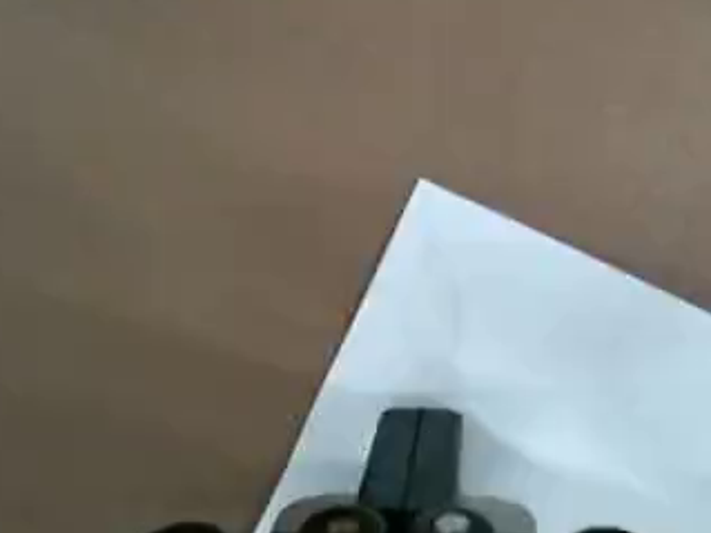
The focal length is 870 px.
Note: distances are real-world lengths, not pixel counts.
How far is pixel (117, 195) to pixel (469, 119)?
6 centimeters

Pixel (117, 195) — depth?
15 centimeters

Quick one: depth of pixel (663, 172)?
15 centimeters

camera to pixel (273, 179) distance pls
15 centimeters

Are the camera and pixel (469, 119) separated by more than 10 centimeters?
Yes

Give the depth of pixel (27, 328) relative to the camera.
16 centimeters

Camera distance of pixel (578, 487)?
16 centimeters

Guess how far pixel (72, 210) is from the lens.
15 centimeters

